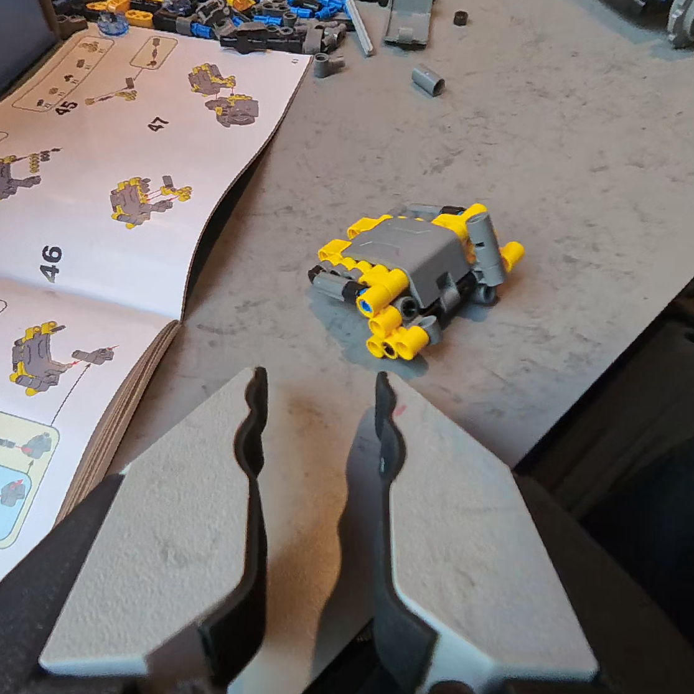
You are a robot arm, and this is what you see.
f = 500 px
[request] Say which is nearer to the lens: the spot at (7, 146) or the spot at (369, 650).
[reply] The spot at (369, 650) is closer.
[request] how far away is the spot at (358, 533) from the camera in this shot
Report lengths in cm. Round it.
[reply] Roughly 14 cm from the viewpoint.
[request] camera to the spot at (551, 345) longer than camera to the spot at (99, 448)? Yes or no?
[reply] Yes.
[request] Let me know the depth of the spot at (332, 465). Report lengths in cm. Round it.
[reply] Looks like 15 cm.
[request] Where along the depth axis is the spot at (401, 284), counting from the camera? Report lengths in cm. Round it.
[reply] That's 16 cm.
[request] Estimate the true distance between the spot at (369, 650) and the spot at (7, 146). Report lengths in cm. Round it.
[reply] The distance is about 23 cm.
